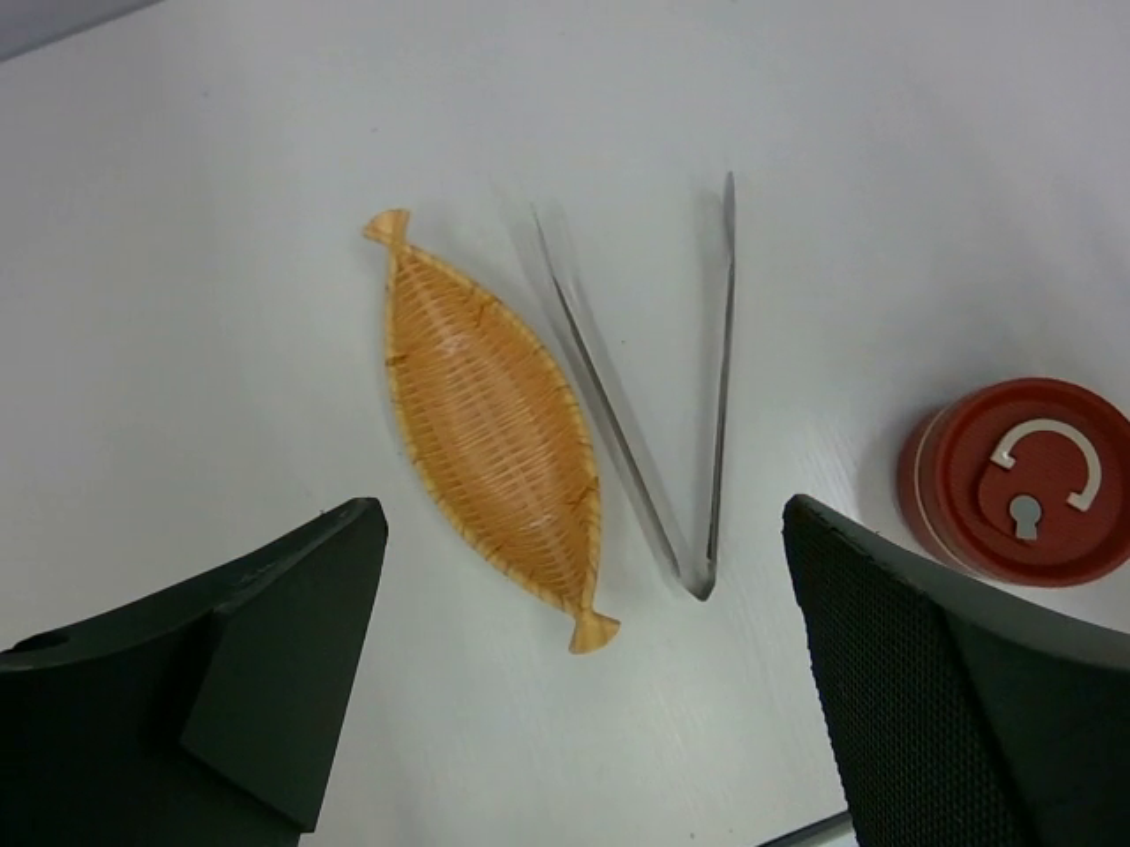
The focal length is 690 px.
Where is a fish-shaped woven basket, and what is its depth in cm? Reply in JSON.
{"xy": [488, 413], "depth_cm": 44.7}
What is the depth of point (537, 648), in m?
0.432
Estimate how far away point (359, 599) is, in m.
0.135
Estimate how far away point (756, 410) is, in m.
0.447
